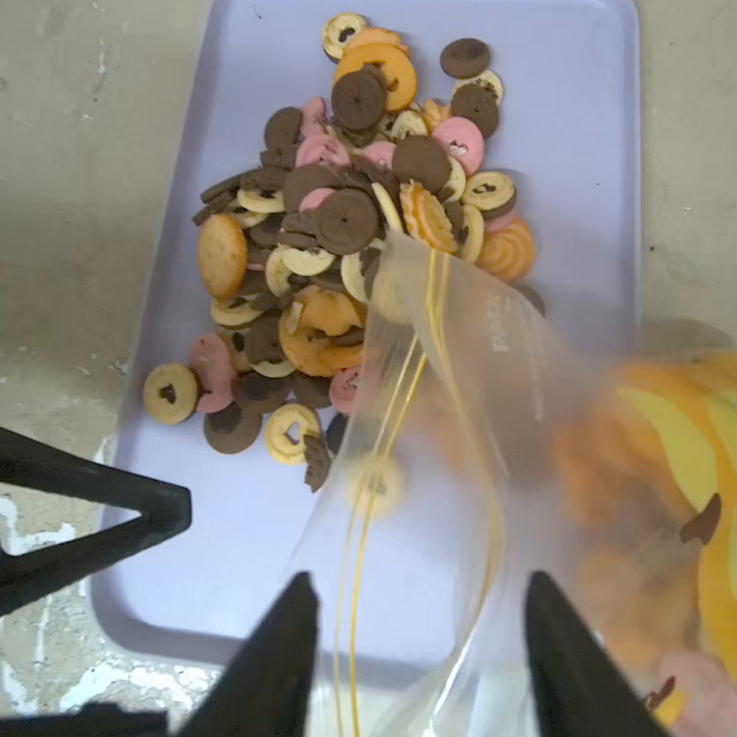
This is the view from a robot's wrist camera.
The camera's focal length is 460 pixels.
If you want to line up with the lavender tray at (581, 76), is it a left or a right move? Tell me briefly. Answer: The lavender tray at (581, 76) lies to the gripper's right.
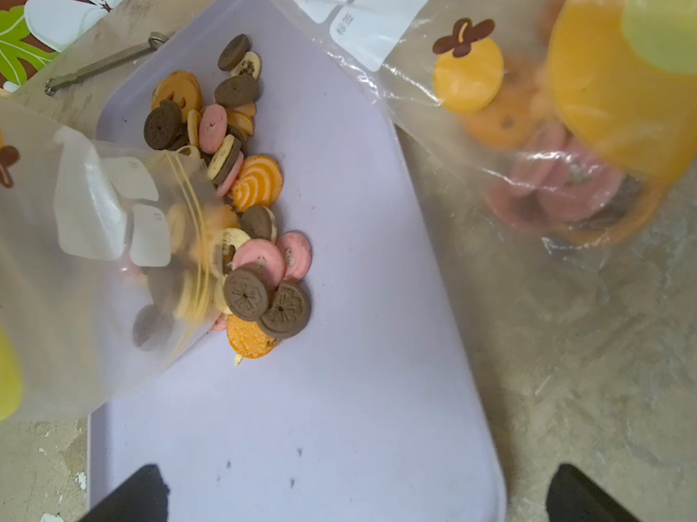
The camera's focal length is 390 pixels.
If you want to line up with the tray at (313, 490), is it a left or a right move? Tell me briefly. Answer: The tray at (313, 490) lies to the gripper's left.
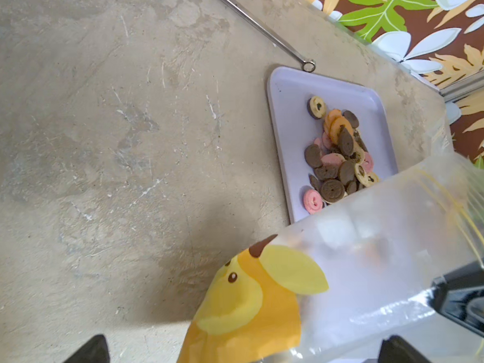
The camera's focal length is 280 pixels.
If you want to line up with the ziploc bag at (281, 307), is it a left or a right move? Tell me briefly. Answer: The ziploc bag at (281, 307) lies to the gripper's right.
